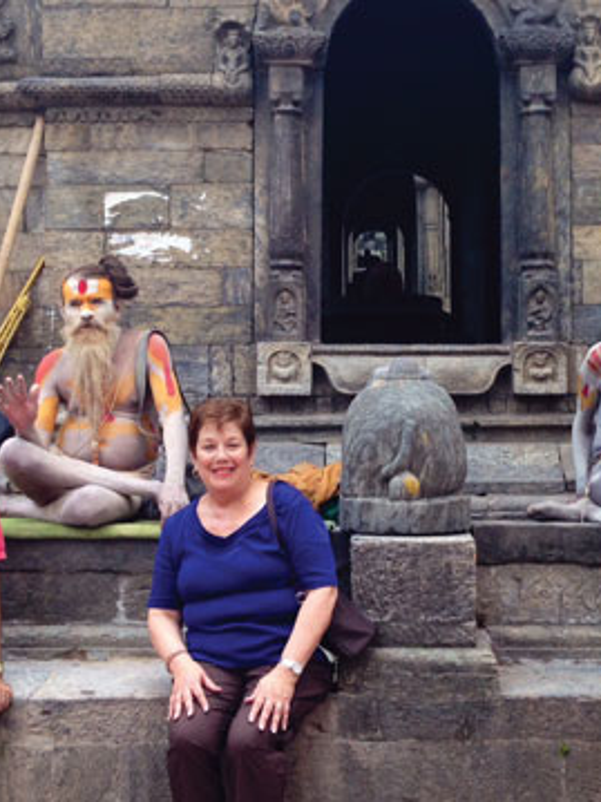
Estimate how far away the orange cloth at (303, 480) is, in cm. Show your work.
Edges: (258, 474), (341, 471)
Physical size ≈ 36.6 cm
Size in the image = √((341 - 258)² + (474 - 471)²) = 83 px
Focal length ≈ 1030 px
Depth = focal length · physical size / size in the image = 1030 · 36.6 / 83 = 454.2 cm
